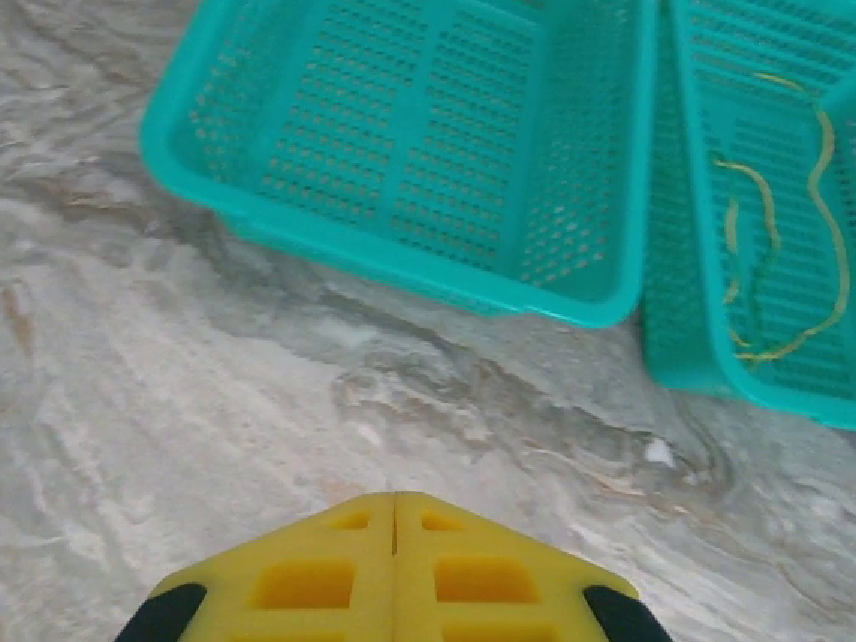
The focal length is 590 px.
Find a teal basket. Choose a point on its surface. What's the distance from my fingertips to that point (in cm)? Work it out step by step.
Where the fingertips would meet: at (392, 525), depth ≈ 9.3 cm
Teal basket: at (418, 117), depth ≈ 44.1 cm
Forward = object depth − fingertip depth = 44.1 − 9.3 = 34.8 cm
Right of the fingertips ≈ 2.4 cm
Down from the fingertips ≈ -17.6 cm
Total distance = √(forward² + right² + down²) = √(34.8² + 2.4² + (-17.6)²) = 39.1 cm
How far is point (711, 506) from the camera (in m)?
0.389
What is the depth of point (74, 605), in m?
0.289
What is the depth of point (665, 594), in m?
0.360
